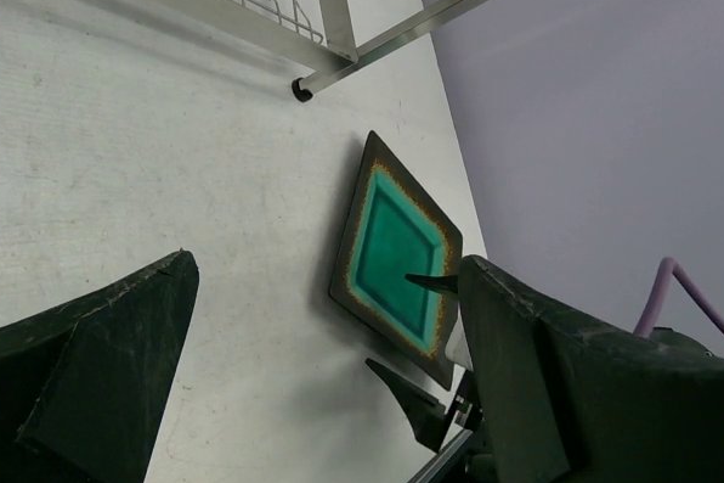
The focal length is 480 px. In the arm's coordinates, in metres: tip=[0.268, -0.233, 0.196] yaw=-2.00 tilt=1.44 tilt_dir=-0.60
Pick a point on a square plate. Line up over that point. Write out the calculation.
Square plate: at (397, 235)
Going straight down, the gripper lands at: (60, 335)
Gap right in the image ≈ 0.306 m
Gap up in the image ≈ 0.159 m
Image right, in the arm's axes = (cos(yaw), sin(yaw)) = (cos(-2.00), sin(-2.00)) = (-0.416, -0.909)
Image up, in the arm's axes = (-sin(yaw), cos(yaw)) = (0.909, -0.416)
Move = gap right · image right + gap up · image up = 0.306 · (-0.416, -0.909) + 0.159 · (0.909, -0.416) = (0.017, -0.344) m
Goal = tip + move = (0.268, -0.233) + (0.017, -0.344) = (0.285, -0.577) m
Length of the move = √(0.017² + (-0.344)²) = 0.344 m
Lined up to begin with (within 0.02 m)? 0.344 ≥ 0.02, so no
